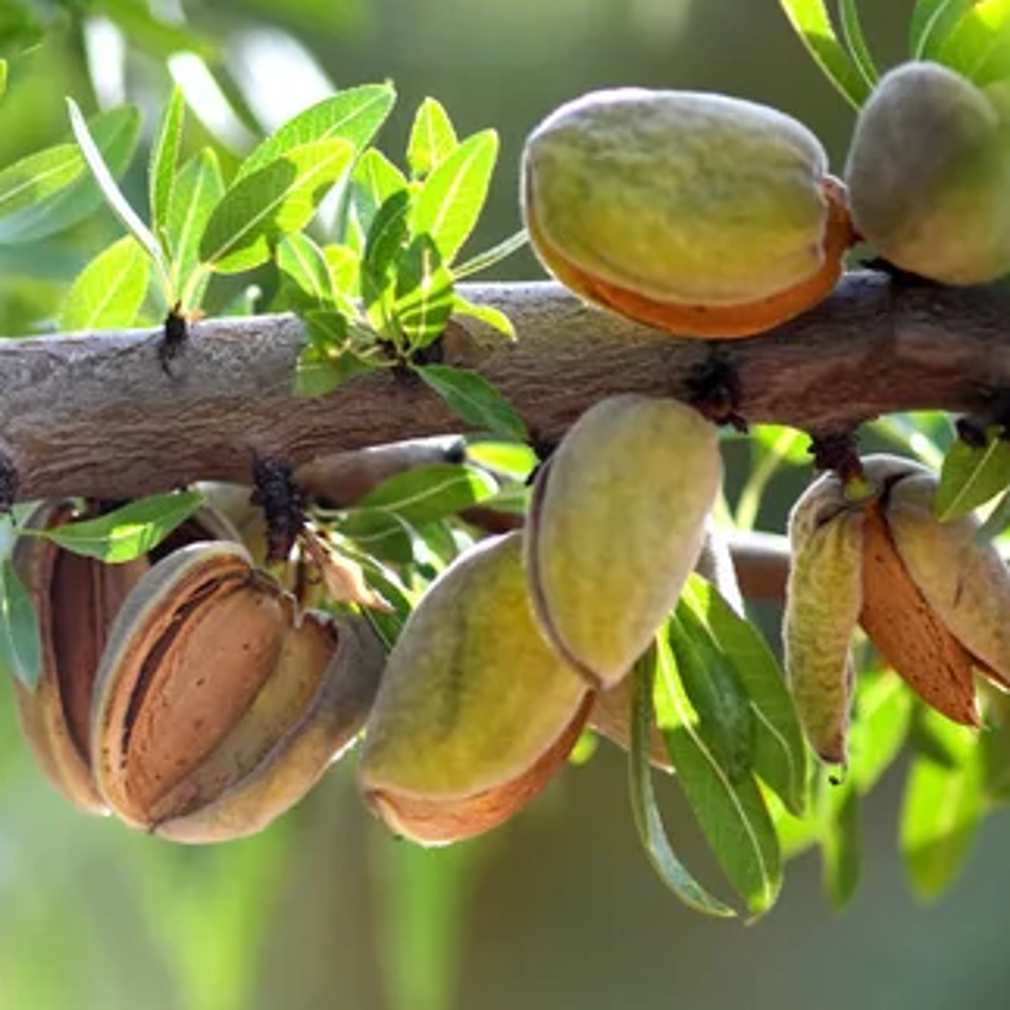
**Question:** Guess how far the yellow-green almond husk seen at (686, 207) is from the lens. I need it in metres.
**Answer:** 0.415 metres

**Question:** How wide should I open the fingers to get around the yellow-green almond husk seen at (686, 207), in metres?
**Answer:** 0.028 metres

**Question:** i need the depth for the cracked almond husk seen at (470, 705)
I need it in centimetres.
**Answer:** 43.3 centimetres

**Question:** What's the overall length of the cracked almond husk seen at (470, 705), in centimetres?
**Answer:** 3.9 centimetres

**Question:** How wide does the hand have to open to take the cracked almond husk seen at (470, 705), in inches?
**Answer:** 1.0 inches

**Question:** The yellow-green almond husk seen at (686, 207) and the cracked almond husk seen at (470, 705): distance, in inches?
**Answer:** 2.6 inches

